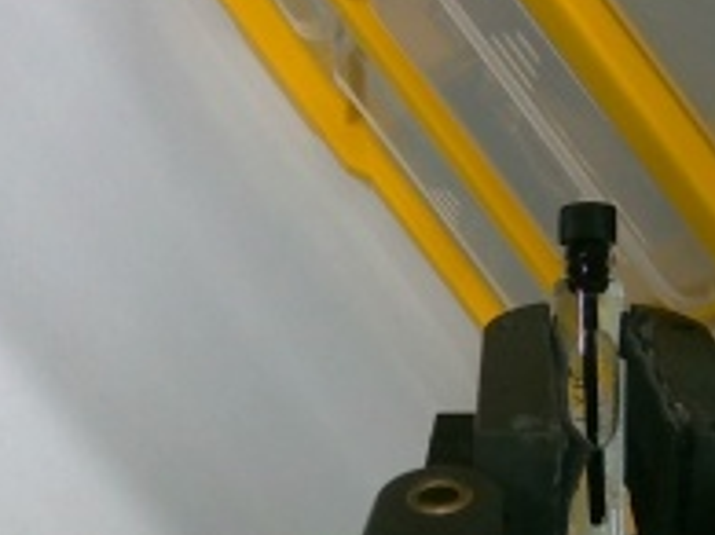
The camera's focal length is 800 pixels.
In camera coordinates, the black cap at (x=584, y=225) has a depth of 8.9 cm.
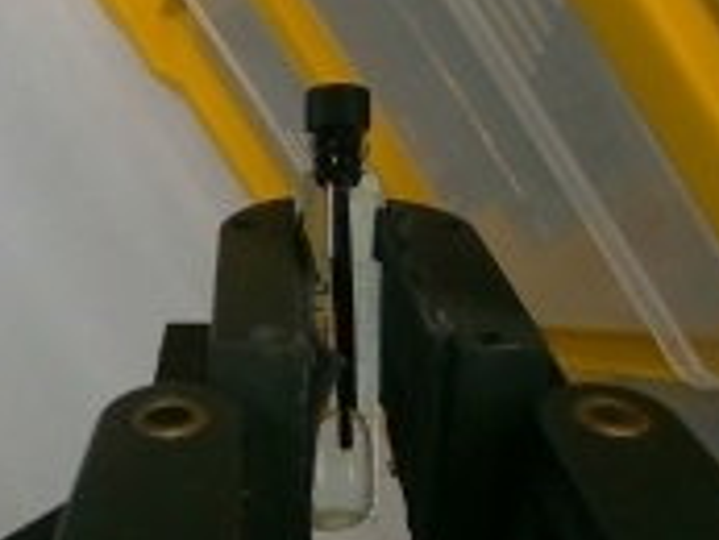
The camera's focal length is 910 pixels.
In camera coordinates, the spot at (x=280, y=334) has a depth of 7.8 cm.
